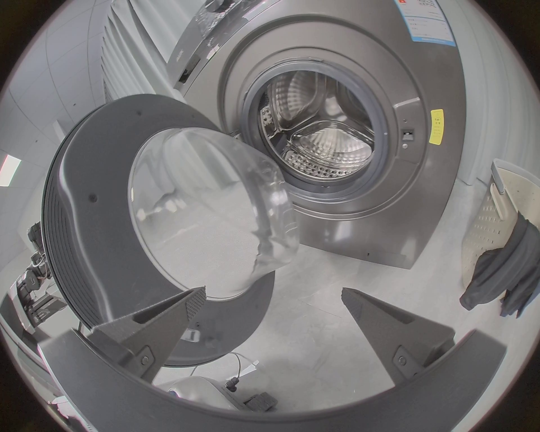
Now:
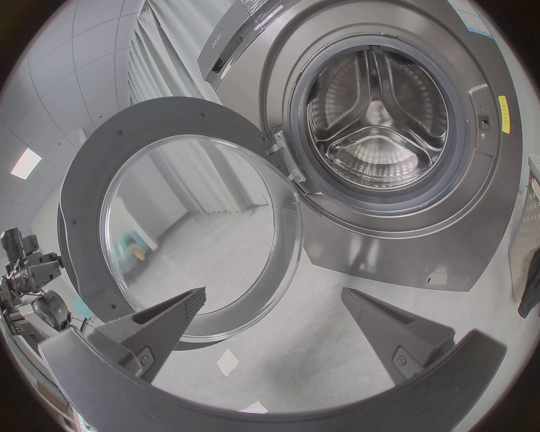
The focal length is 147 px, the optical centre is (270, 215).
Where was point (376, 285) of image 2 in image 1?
[328, 255]
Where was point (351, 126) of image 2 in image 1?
[311, 119]
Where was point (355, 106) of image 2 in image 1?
[312, 102]
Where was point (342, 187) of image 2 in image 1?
[290, 176]
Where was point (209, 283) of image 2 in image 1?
[193, 256]
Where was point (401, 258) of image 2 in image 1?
[340, 235]
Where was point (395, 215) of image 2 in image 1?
[327, 202]
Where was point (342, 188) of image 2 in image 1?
[290, 177]
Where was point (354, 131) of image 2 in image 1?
[312, 123]
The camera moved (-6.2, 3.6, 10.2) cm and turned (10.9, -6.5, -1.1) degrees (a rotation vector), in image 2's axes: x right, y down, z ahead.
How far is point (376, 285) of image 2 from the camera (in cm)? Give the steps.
Same point in image 1: (328, 255)
Lens distortion: too large to triangulate
Depth by eye ≈ 39.7 cm
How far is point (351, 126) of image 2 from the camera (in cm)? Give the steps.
Same point in image 1: (311, 119)
Lens distortion: too large to triangulate
Depth by eye ≈ 41.1 cm
